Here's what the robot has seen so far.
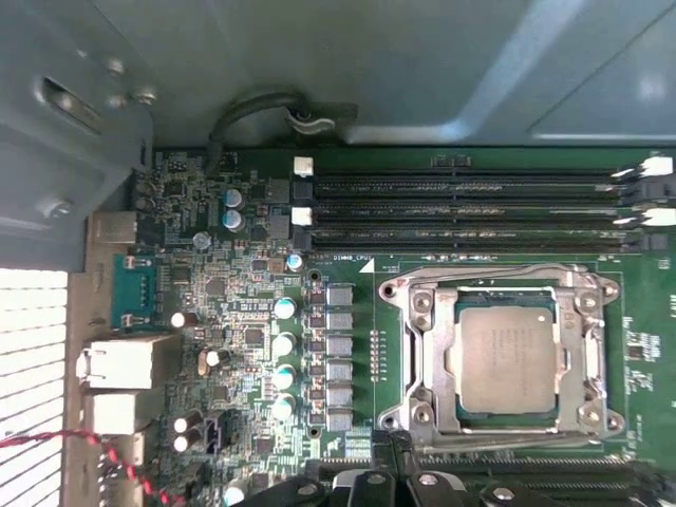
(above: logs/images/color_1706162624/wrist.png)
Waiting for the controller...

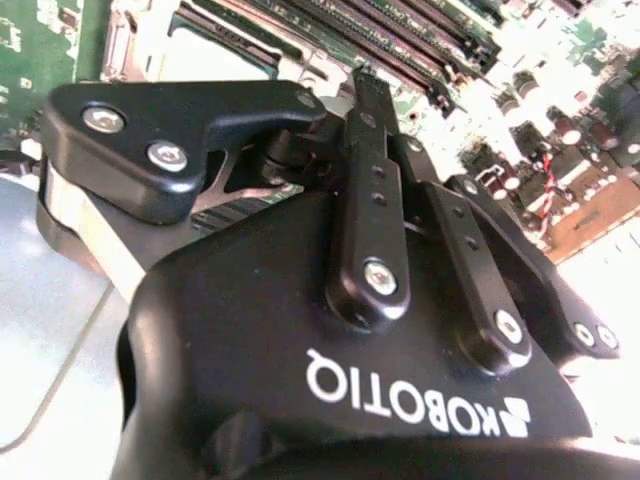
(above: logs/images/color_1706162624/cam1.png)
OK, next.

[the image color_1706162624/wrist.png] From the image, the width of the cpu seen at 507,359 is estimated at 3.9cm.
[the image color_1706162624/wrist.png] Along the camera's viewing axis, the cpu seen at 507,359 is 16.9cm out.
